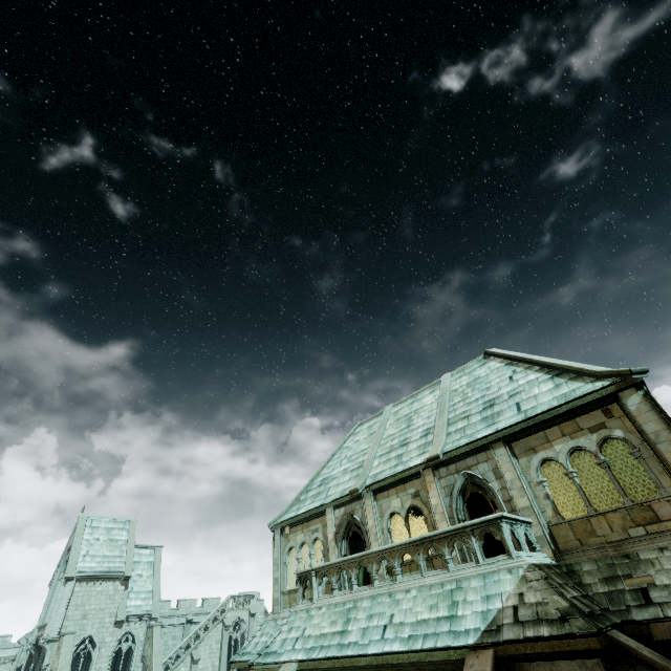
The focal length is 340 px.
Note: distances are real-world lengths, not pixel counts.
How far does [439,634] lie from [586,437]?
24.0 ft

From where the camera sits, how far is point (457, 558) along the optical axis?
39.1ft

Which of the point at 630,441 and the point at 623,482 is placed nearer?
the point at 630,441

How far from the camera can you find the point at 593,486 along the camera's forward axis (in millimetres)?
19812

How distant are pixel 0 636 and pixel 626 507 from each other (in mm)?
80932

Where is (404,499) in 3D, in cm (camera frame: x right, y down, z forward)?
(296, 708, 1448)

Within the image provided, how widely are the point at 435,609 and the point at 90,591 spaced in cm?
3609

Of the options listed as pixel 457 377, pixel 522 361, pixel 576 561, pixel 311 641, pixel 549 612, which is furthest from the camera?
pixel 457 377

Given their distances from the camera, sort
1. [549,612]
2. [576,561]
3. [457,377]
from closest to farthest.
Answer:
[549,612]
[576,561]
[457,377]

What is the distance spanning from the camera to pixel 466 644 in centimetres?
791

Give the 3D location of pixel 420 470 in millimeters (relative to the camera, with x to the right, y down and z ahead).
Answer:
(3635, 5732, 14273)

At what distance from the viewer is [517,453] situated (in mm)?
12078

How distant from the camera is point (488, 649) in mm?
7621

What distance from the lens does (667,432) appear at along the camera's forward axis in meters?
9.42

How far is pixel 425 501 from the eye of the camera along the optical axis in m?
13.8

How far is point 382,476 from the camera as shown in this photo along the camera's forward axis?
15.6 meters

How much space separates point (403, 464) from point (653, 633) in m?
8.84

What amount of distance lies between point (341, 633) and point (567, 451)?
9386mm

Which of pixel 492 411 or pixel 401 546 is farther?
pixel 492 411

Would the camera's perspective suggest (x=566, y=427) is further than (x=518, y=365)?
No

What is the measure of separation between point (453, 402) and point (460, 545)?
6.67 metres

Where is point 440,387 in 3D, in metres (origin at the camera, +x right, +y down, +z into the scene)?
(6.01, 2.96, 19.14)

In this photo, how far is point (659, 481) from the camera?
926cm
